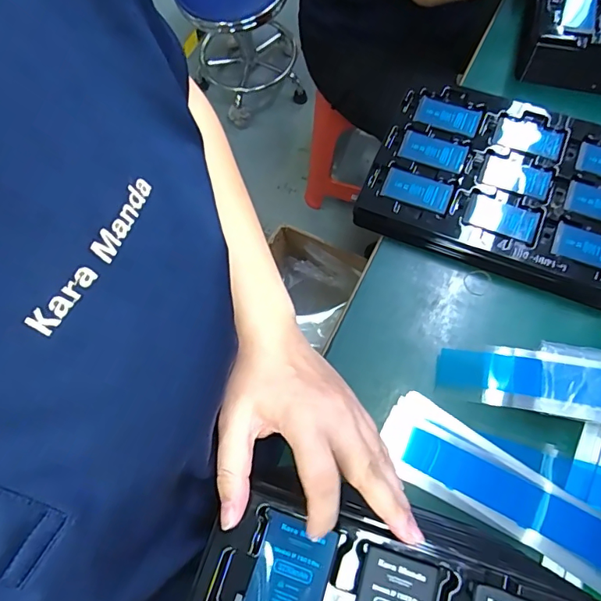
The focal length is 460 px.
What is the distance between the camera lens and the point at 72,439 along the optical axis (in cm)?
17.8

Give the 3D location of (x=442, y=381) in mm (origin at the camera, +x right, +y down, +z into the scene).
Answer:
(166, 93, 536)

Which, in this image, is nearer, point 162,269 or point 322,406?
point 162,269

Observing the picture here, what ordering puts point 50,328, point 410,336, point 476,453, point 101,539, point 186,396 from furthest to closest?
point 410,336 > point 476,453 > point 186,396 > point 101,539 > point 50,328

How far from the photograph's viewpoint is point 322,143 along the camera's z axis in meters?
1.191

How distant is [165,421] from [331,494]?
0.105 m

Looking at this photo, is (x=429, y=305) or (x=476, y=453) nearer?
(x=476, y=453)

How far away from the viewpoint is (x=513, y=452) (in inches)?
20.00

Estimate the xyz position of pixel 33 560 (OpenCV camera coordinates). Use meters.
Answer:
(-0.094, 0.091, 0.175)

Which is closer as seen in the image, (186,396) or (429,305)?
(186,396)

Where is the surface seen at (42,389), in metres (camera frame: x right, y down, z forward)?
(-0.089, 0.031, 0.168)

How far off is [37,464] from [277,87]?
1508 millimetres

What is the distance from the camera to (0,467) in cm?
16.3

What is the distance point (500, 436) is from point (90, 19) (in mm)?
520

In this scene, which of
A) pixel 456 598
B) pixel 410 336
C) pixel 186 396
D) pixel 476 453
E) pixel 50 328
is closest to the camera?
pixel 50 328

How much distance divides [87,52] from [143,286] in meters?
0.094

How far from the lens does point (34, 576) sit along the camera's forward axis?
176 millimetres

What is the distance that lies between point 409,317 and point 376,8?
51.6 centimetres

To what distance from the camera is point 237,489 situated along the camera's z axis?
283 mm

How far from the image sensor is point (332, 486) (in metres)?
0.261

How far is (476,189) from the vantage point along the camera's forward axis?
1.834 ft

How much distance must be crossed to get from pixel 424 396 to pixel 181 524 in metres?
0.330

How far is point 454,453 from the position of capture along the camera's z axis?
50.6cm
